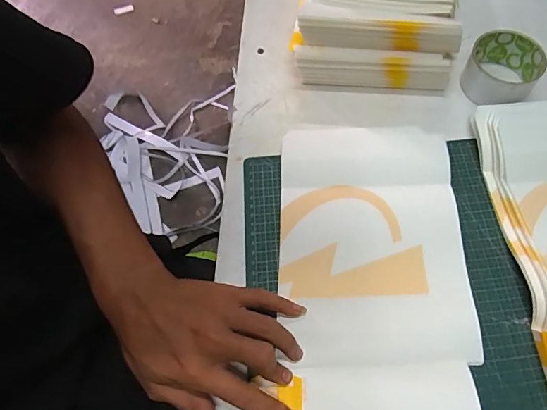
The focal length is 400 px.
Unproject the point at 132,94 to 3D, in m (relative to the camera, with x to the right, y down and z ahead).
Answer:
(-0.473, -0.385, 1.446)

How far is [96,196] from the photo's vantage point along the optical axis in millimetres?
386

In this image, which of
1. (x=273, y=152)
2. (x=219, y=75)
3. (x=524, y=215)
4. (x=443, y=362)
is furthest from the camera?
(x=219, y=75)

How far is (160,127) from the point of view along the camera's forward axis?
1.344 m

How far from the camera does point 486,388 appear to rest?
1.029 ft

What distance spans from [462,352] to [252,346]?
0.577 ft

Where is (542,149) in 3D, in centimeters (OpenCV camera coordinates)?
(28.1, -5.8, 38.3)

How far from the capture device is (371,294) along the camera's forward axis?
35.6 centimetres

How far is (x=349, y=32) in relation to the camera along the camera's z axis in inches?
16.52

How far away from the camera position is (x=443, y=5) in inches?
16.84

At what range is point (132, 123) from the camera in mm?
1368

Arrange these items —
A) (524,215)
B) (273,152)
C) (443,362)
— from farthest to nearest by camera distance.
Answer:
(273,152)
(524,215)
(443,362)

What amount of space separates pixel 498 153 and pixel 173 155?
104.4 centimetres

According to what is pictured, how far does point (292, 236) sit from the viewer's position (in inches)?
15.27

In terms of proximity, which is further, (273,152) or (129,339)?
(273,152)

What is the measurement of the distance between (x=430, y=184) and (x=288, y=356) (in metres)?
0.218

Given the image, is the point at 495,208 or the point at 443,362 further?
the point at 495,208

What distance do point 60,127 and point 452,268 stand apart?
39.1cm

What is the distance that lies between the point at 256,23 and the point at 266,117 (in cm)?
16.1

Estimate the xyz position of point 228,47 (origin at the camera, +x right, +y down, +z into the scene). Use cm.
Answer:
(-15.9, -59.3, 152.4)

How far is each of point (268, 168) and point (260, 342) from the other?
0.190 m

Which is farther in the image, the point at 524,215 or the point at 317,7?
the point at 317,7

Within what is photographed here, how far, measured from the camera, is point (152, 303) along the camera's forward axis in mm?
334
